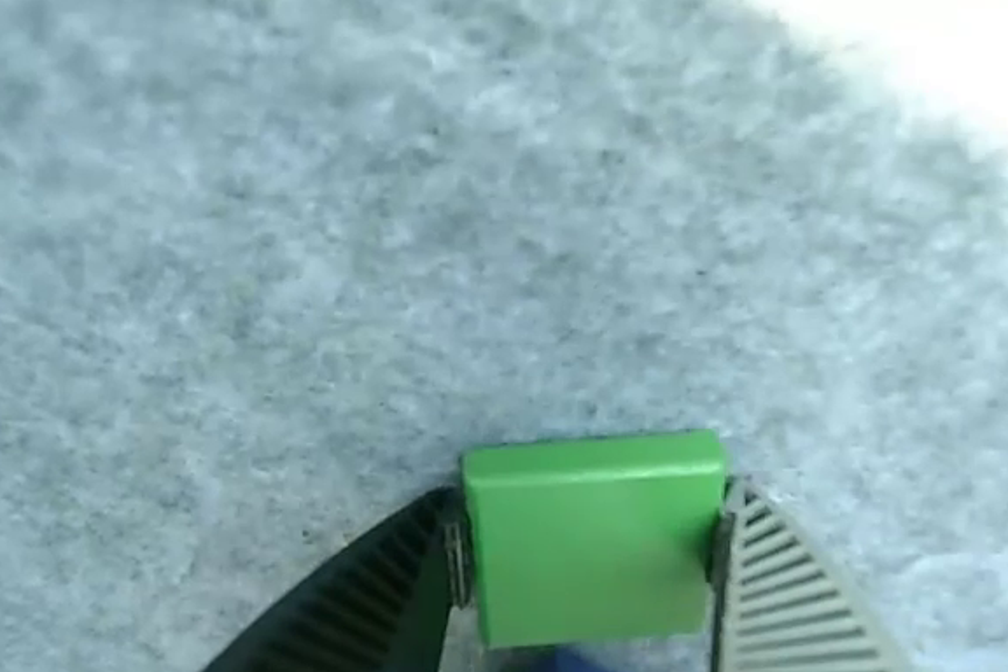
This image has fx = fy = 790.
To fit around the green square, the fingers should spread 1.4 inches.
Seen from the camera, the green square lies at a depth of 4.6 inches.
